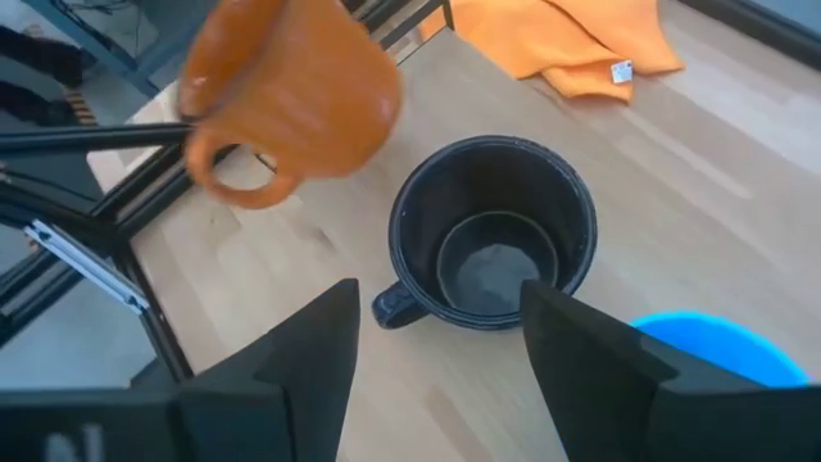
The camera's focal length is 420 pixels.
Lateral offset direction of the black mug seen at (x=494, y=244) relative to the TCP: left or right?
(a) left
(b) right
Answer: b
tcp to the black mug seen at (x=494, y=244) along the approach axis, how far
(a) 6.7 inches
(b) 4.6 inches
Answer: a
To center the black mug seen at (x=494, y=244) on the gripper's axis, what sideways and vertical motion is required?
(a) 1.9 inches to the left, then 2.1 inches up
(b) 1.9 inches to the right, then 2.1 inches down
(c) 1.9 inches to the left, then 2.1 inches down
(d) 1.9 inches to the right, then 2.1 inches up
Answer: b
